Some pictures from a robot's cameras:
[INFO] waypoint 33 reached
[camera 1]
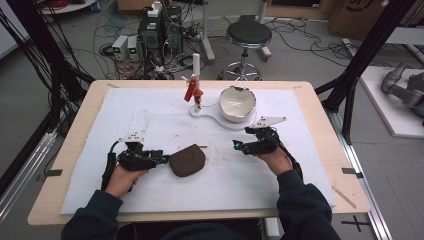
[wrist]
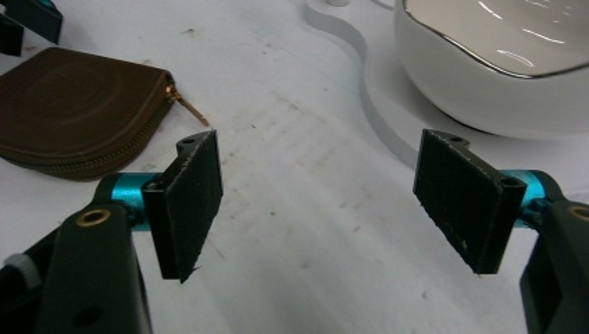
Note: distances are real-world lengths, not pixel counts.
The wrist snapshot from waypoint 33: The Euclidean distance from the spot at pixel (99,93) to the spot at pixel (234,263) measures 13.4 centimetres.
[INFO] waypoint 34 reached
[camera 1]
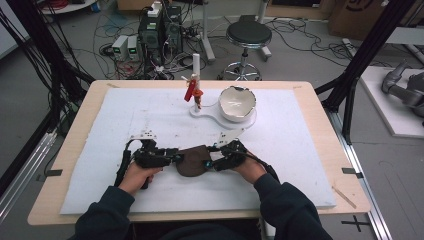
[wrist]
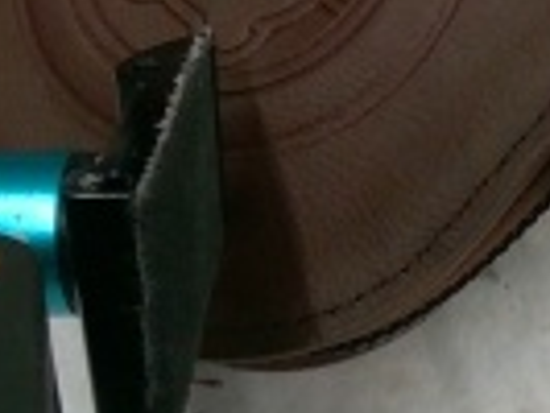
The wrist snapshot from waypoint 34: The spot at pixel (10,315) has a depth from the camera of 6.7 centimetres.
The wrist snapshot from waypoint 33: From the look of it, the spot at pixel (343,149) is 18.5 centimetres from the camera.
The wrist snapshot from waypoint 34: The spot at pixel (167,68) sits 9.1 centimetres from the camera.
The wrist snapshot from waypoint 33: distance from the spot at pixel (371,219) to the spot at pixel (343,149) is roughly 4.7 centimetres
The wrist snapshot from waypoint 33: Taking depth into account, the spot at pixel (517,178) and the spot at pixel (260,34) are 23.4 centimetres apart.
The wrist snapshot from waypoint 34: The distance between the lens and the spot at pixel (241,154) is 10.1 centimetres.
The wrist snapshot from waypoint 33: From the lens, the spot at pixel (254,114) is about 20.4 centimetres away.
